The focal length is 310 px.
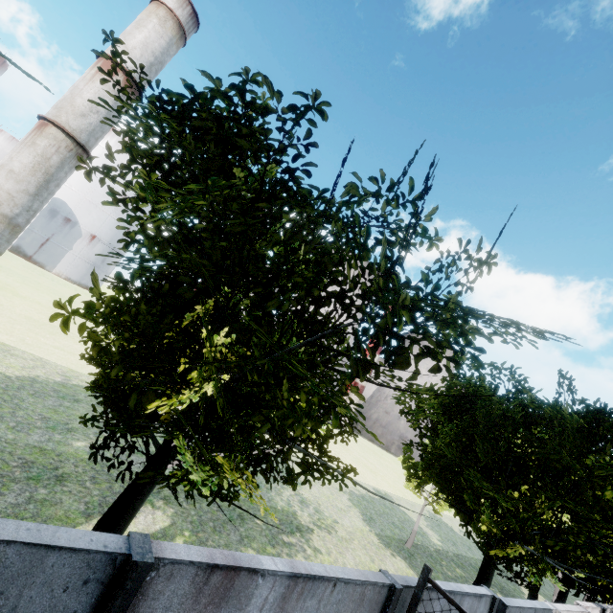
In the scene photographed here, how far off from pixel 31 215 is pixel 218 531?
4317 cm

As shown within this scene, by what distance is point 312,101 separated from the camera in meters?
2.74

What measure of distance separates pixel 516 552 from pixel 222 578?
41.5ft

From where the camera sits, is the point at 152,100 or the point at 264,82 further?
the point at 152,100

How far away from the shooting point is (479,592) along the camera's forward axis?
4.55 meters

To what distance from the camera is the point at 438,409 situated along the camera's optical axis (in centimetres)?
1245

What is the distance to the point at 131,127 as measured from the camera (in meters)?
3.36

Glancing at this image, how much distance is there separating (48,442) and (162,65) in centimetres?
5069

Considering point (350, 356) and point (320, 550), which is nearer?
point (350, 356)

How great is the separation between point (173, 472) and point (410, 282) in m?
4.98

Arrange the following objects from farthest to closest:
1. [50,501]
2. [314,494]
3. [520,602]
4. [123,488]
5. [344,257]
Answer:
1. [314,494]
2. [123,488]
3. [50,501]
4. [520,602]
5. [344,257]

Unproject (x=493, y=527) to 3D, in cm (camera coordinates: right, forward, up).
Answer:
(695, 1138, -819)

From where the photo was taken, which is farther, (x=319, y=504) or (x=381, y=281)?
(x=319, y=504)

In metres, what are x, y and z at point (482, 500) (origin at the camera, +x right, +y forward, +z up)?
(6.63, 11.55, -7.31)

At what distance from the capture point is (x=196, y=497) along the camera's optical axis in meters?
10.8

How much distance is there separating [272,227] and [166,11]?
53116mm

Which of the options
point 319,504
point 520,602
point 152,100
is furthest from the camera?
point 319,504

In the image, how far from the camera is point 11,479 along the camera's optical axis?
23.6ft

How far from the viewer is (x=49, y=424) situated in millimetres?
10188

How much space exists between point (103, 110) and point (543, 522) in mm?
53096

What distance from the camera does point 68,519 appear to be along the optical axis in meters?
6.95

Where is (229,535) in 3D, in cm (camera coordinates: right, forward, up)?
(-243, 966, -723)

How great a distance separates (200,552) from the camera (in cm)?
218
